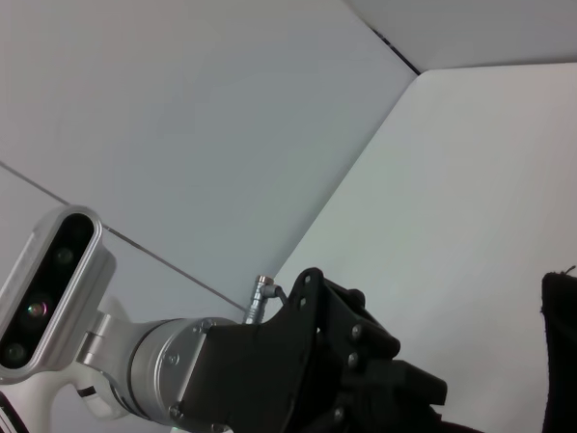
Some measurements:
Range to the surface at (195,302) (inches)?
30.4 inches, roughly.

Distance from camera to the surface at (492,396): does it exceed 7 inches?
yes

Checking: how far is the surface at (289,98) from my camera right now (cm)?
Its depth is about 75.9 centimetres.

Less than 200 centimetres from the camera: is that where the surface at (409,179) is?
yes

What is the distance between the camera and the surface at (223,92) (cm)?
About 72.6 centimetres.

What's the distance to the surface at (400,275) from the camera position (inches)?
The camera is 22.6 inches from the surface at (400,275).

